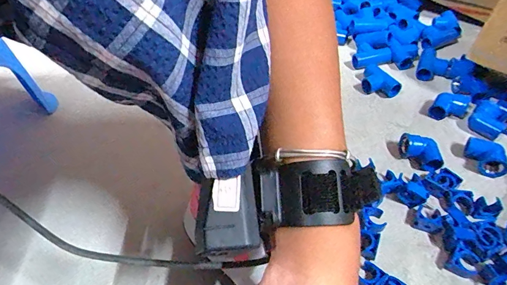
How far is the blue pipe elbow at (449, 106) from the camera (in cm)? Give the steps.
Opposite edges: (429, 107), (469, 107)
Real size ~ 5.9 cm
Size in pixels = 469 - 429 = 40 px
Focal length ~ 370 px
Depth = focal length * real size / size in pixels = 370 * 5.9 / 40 = 54.6 cm
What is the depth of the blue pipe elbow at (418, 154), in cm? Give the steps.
Opposite edges: (400, 136), (442, 165)
Real size ~ 6.7 cm
Size in pixels = sqrt((442 - 400)**2 + (165 - 136)**2) = 51 px
Depth = focal length * real size / size in pixels = 370 * 6.7 / 51 = 48.6 cm
